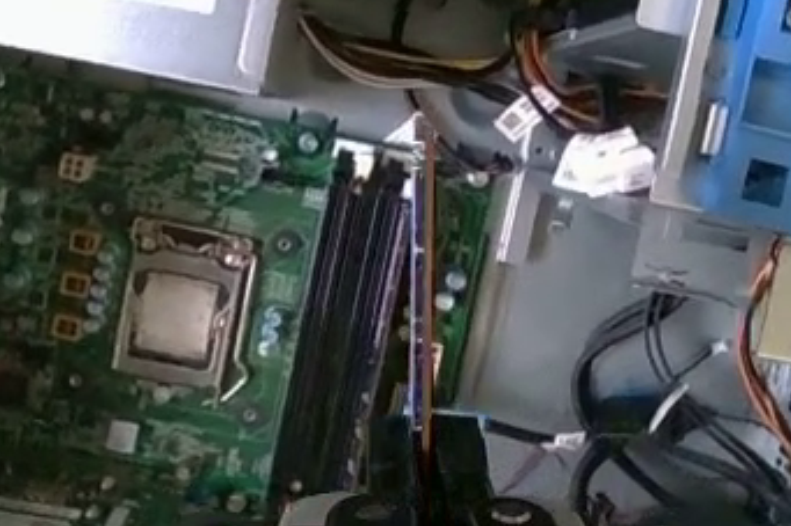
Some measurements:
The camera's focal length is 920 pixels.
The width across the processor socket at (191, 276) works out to 4.9 cm.
